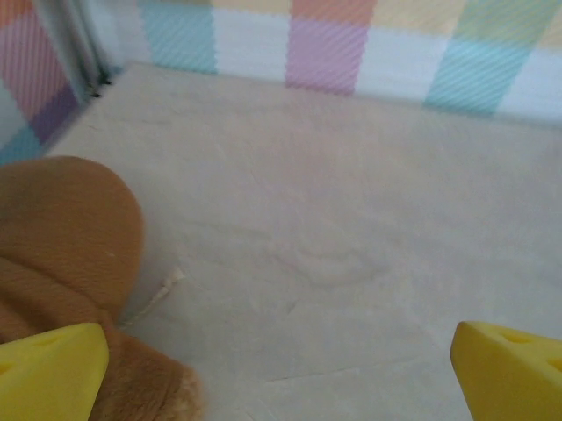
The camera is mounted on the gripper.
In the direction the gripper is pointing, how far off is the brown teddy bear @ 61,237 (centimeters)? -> 8
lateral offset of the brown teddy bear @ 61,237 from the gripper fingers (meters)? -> 0.10 left
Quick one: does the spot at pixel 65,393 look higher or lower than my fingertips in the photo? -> lower
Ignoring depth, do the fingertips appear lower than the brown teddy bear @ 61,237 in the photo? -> yes
